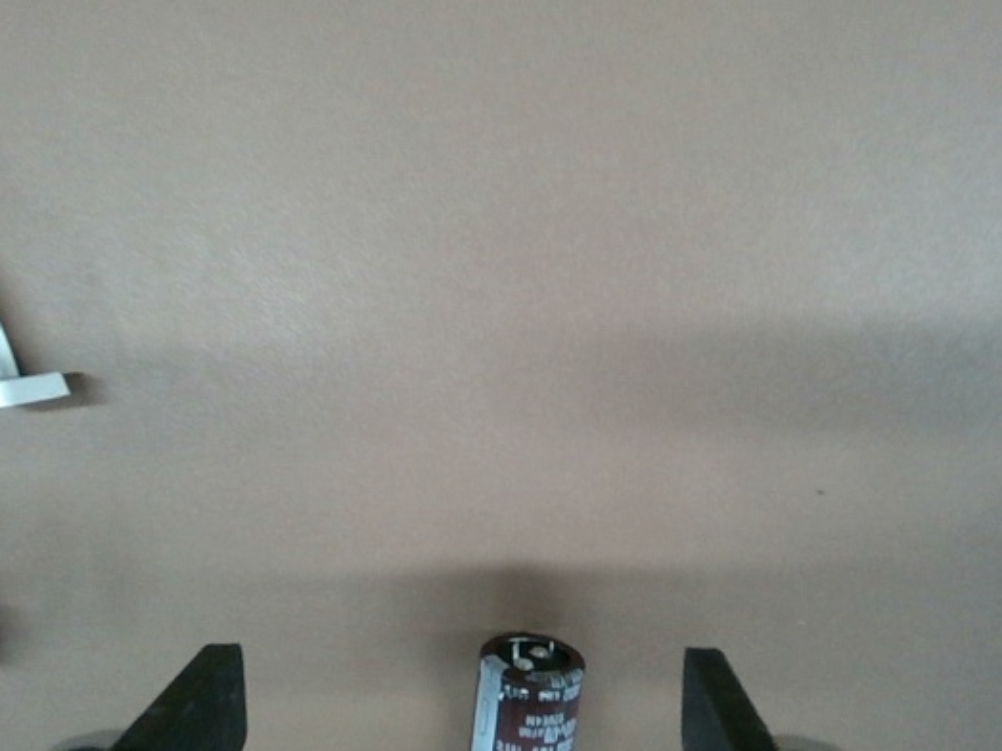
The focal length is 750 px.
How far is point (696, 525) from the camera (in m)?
0.221
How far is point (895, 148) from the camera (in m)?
0.206
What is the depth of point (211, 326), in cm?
22.4
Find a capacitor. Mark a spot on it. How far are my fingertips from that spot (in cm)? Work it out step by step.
Where the fingertips would meet: pixel (463, 687), depth: about 16.4 cm
Capacitor: pixel (531, 675), depth: about 20.4 cm
Forward = object depth - fingertip depth = 20.4 - 16.4 = 4.0 cm
Right of the fingertips: about 1.6 cm
Down from the fingertips: about 1.2 cm
Distance = sqrt(forward^2 + right^2 + down^2) = sqrt(4.0^2 + 1.6^2 + 1.2^2) = 4.5 cm
